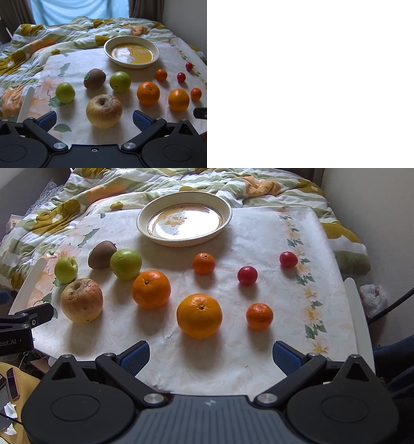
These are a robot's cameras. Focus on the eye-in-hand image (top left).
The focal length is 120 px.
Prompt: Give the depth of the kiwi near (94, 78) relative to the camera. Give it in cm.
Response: ~29.6 cm

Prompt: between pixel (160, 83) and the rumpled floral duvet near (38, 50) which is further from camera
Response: The rumpled floral duvet near (38, 50)

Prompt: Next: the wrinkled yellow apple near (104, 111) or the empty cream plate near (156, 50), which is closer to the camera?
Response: The wrinkled yellow apple

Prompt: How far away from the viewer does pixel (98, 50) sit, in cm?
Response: ~45.0 cm

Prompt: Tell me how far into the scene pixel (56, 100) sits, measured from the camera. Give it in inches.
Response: ~11.7 in

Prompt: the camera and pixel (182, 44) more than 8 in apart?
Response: Yes

